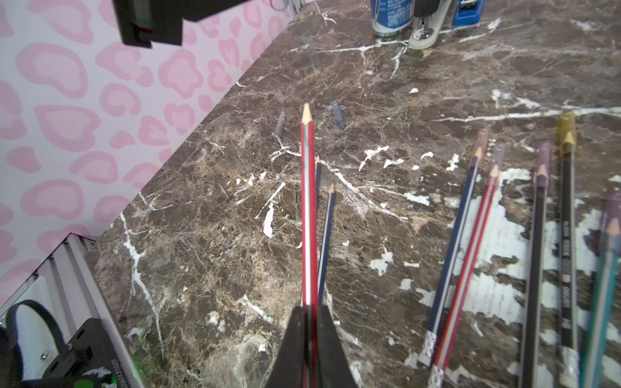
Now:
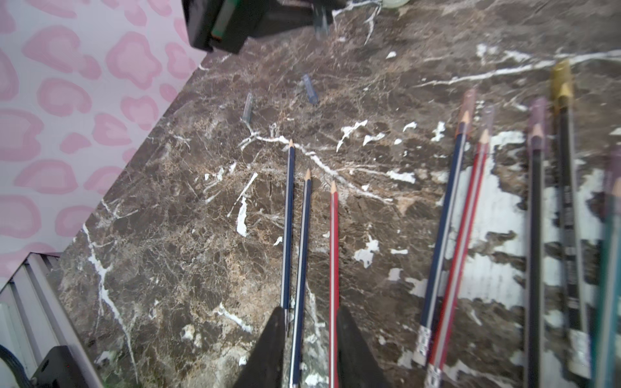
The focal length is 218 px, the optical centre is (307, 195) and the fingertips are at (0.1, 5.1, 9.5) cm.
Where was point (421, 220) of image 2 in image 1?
[433, 239]
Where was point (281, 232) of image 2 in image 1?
[304, 237]
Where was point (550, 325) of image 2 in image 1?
[545, 342]
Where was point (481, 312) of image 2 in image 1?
[483, 324]
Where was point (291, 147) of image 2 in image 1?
[317, 163]
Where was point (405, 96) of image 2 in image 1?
[424, 128]
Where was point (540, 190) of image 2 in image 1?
[542, 223]
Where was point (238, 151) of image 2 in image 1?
[268, 161]
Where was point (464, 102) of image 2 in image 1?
[478, 139]
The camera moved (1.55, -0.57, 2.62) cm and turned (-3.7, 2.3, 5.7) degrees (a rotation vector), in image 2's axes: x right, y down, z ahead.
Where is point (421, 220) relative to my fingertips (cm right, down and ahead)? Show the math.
In image 1: (433, 239)
Lens distortion: small
Without the rotation = (433, 239) rotated by (3.7, -2.3, -5.7) degrees = (423, 212)
Disparity in y = 212 - 220 = -8 px, too small to triangulate
Estimated depth: about 16.7 cm
Right of the camera = (x - centre x) * depth / focal length = (421 - 307) * 16.7 / 218 = 8.7 cm
Down from the camera = (y - centre y) * depth / focal length = (220 - 195) * 16.7 / 218 = 1.9 cm
From the fingertips = (right, down, depth) - fingertips = (8.7, 1.9, 16.7) - (0.1, 5.1, 9.5) = (8.6, -3.2, 7.2) cm
Would closing now pinch that exact spot? no
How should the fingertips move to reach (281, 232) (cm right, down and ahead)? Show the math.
In image 1: (304, 237)
Lens distortion: small
Without the rotation = (304, 237) rotated by (3.7, -2.3, -5.7) degrees = (299, 223)
Disparity in x = 299 - 281 = 18 px
Pixels from centre = 299 - 307 = -8 px
Depth = (focal length * move right - pixels from centre * move ahead) / disparity = (218 * 1.55 - (-8) * 2.62) / 18 = (337.9 - (-20.96)) / 18 = 358.86 / 18 = 19.9 cm
Right of the camera: about -2.4 cm
Down from the camera: about 3.2 cm
From the fingertips = (right, down, depth) - fingertips = (-2.4, 3.2, 19.9) - (0.1, 5.1, 9.5) = (-2.5, -1.9, 10.4) cm
Would closing now pinch that exact spot? no
